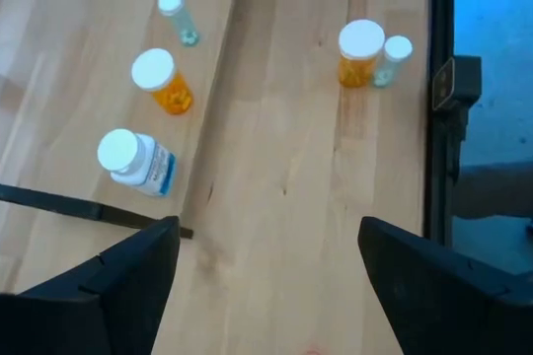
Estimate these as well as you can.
[request] Before approaching the orange bottle seen at (158, 78), how far must I move horizontally and vertically to be lined up (cm)?
[reply] left 9.0 and up 4.3
[request] Before approaching the white bottle cap seen at (361, 35), how far must I move horizontally and vertically to be lined up (cm)?
[reply] right 11.7 and up 8.5
[request] Before approaching the small teal bottle seen at (182, 19), how far must I move horizontally and vertically to be lined up (cm)?
[reply] left 7.5 and up 10.4
